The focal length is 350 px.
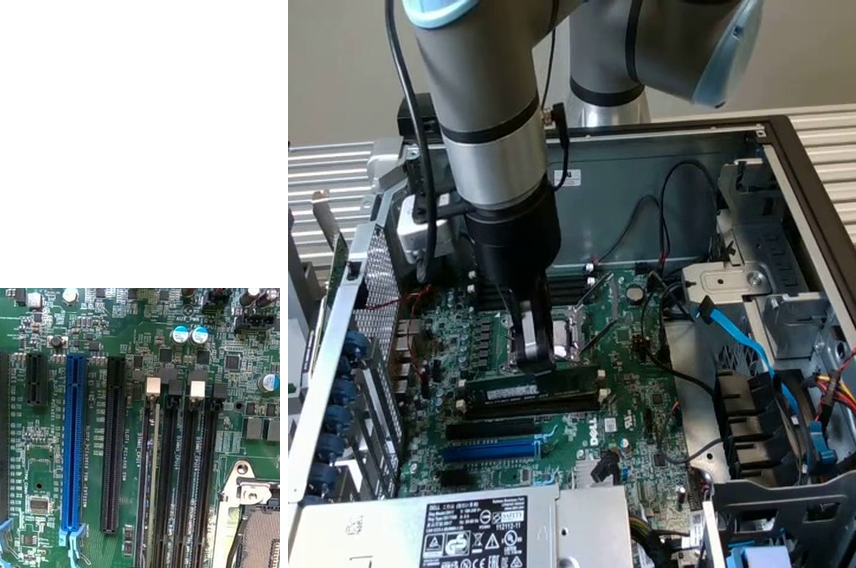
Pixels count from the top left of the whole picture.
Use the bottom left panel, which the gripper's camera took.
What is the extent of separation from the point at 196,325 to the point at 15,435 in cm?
11.0

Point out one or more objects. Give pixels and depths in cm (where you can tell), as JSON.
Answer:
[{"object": "ram", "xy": [153, 496]}, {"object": "white clip", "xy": [154, 388], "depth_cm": 16.3}]

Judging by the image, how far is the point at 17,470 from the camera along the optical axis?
18.5 cm

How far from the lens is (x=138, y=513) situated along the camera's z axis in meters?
0.187

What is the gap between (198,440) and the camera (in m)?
0.184

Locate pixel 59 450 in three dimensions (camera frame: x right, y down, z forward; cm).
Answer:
(-4.3, 1.2, 18.4)

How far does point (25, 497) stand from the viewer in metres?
0.186

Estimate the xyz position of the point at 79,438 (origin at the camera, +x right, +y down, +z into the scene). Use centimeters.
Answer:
(-3.1, 0.5, 17.4)

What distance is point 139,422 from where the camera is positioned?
0.183 metres

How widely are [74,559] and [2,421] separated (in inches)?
3.19

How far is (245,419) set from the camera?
18.1 cm

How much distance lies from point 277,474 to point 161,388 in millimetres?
76

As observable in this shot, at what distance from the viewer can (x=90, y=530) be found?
0.188 m

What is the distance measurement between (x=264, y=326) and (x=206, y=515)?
0.098 m

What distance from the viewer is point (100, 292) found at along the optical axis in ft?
0.580
